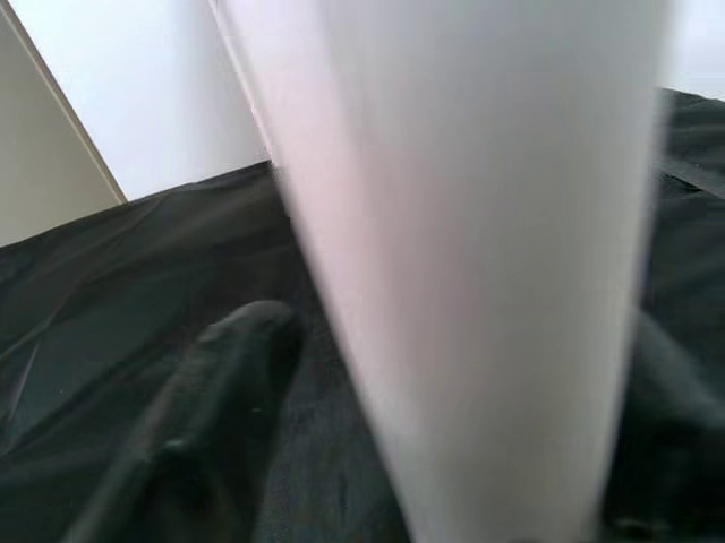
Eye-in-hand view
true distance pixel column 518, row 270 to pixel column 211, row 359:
4.6 cm
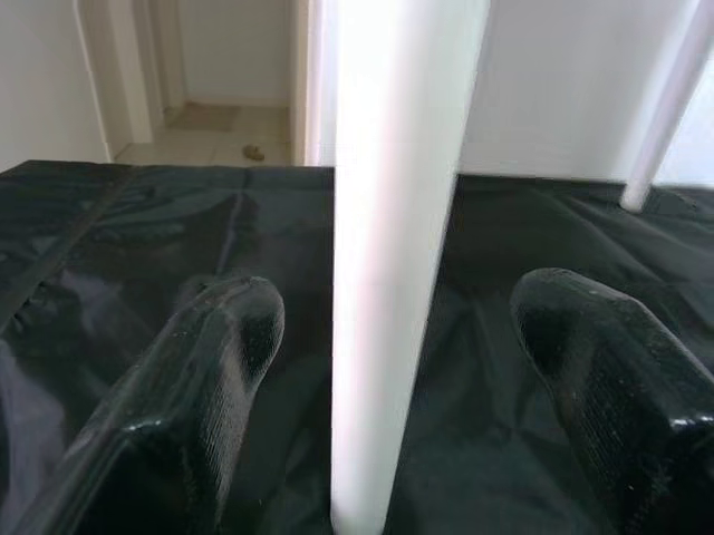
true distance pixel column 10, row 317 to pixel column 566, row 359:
33.6 cm
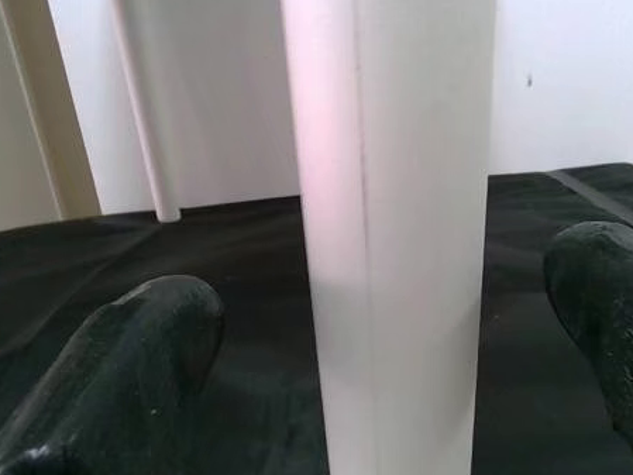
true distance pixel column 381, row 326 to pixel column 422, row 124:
3.4 cm
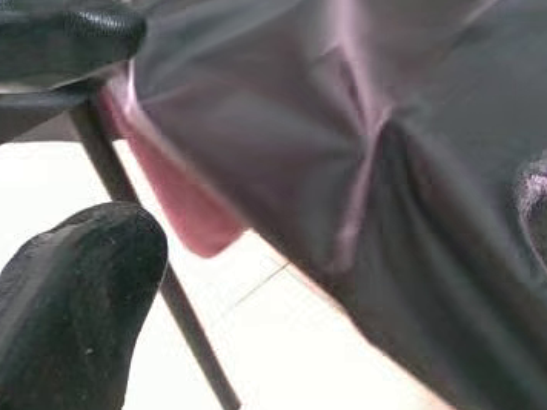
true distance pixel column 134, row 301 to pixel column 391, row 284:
9.7 cm
